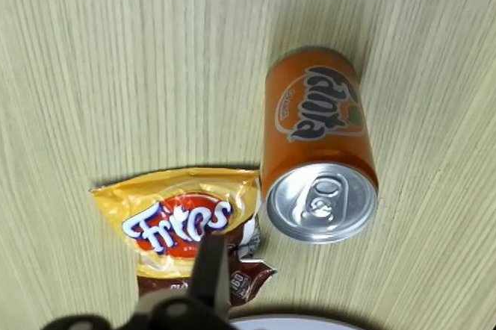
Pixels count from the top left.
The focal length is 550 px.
Query: What's the minimum gripper opening that fits around the can? Tell me briefly.
Result: Around 5.2 cm, I'd say.
